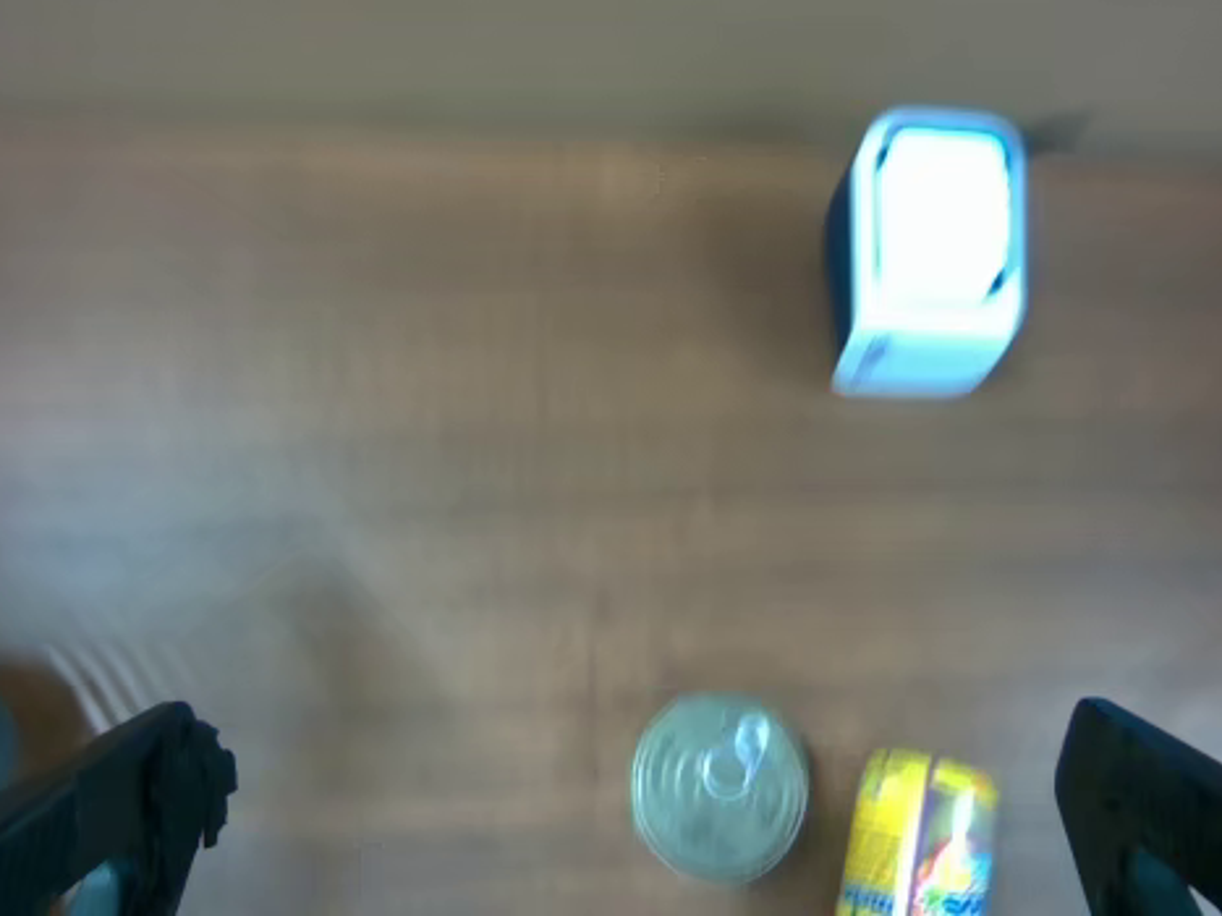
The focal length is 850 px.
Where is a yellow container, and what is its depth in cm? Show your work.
Position in the image: (925, 823)
Edge pixels: (852, 829), (992, 849)
Size in pixels = √((992 - 852)² + (849 - 829)²) = 141 px
True size ≈ 5.5 cm
Distance = focal length × true size / size in pixels = 850 × 5.5 / 141 = 33.2 cm
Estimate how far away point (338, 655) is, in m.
0.39
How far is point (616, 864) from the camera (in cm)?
37.3
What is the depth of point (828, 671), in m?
0.42
